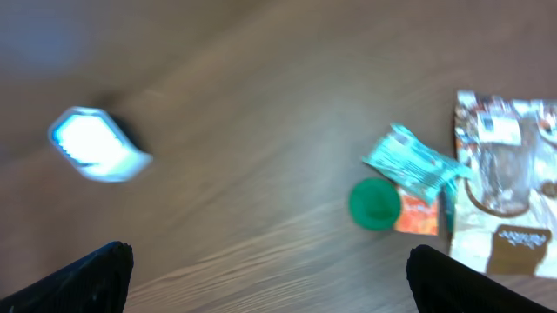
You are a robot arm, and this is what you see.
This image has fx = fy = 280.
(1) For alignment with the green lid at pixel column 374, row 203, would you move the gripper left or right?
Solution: right
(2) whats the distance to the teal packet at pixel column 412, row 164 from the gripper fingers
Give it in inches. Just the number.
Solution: 14
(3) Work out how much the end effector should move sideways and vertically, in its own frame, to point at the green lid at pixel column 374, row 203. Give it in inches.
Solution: 5 to the right, then 5 down
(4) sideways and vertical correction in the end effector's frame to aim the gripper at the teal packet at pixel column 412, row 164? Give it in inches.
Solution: 7 to the right, then 4 down
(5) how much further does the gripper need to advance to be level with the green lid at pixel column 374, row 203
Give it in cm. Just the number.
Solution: 23
